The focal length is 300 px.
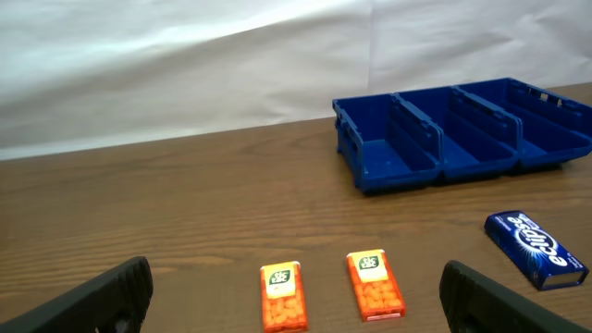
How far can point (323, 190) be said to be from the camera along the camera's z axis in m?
0.411

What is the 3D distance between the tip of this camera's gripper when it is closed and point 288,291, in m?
0.187

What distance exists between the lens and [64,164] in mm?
555

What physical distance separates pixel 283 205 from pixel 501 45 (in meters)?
0.542

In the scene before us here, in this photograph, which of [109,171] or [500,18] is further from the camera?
[500,18]

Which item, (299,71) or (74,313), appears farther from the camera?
(299,71)

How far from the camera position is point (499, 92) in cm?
48.8

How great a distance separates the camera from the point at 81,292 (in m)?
0.072

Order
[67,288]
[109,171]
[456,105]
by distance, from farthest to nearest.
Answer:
1. [109,171]
2. [456,105]
3. [67,288]

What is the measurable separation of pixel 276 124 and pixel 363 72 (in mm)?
199

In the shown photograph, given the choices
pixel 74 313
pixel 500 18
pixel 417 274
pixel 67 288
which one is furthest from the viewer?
pixel 500 18

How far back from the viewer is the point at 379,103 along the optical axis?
482mm

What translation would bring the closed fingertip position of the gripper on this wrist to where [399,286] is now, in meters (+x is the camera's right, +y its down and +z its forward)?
(0.101, 0.074, 0.178)

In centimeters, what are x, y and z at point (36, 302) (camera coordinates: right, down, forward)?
(-25.3, 13.6, 29.7)

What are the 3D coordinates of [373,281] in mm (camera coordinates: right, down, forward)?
(76, 103, 270)

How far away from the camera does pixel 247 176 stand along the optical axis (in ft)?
1.504

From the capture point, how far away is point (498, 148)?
38.6cm

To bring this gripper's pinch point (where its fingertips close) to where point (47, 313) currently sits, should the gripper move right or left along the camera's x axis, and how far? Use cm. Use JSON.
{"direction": "left", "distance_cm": 5.2}

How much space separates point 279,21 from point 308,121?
0.631 ft

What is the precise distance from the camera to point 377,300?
10.04 inches

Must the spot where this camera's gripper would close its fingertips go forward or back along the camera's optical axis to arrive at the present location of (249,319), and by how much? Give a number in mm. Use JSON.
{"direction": "forward", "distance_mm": 165}

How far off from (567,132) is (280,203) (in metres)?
0.388

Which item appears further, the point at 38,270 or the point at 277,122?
the point at 277,122

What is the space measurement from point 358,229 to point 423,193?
0.356ft

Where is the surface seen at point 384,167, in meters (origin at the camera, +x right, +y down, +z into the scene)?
(0.138, 0.001, 0.437)

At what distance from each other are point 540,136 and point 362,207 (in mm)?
298

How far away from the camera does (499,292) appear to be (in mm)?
71
